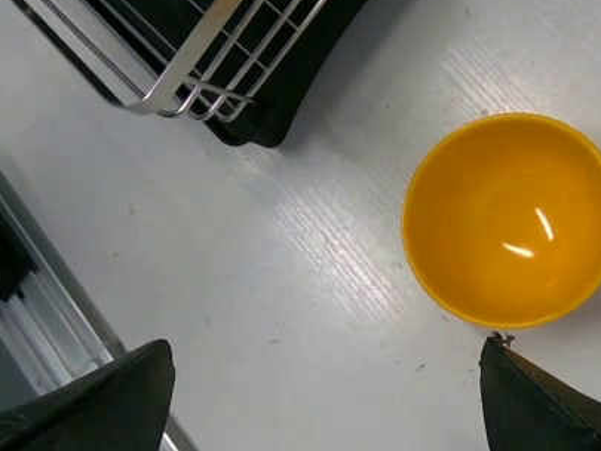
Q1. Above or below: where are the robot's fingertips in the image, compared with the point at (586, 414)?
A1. above

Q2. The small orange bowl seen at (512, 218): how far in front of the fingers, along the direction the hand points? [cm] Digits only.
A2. 16.2

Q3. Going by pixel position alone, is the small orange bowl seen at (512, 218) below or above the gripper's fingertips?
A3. above

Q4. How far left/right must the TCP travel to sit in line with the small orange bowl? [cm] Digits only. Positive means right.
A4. 10.0

